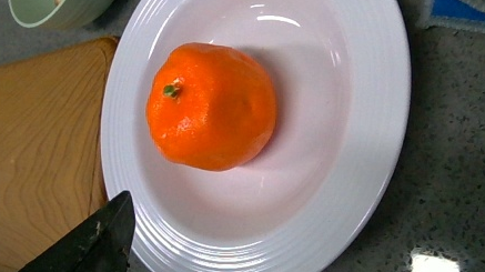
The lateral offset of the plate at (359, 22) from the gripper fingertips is 34 mm right.
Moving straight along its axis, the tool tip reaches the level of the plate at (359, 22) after 127 mm.
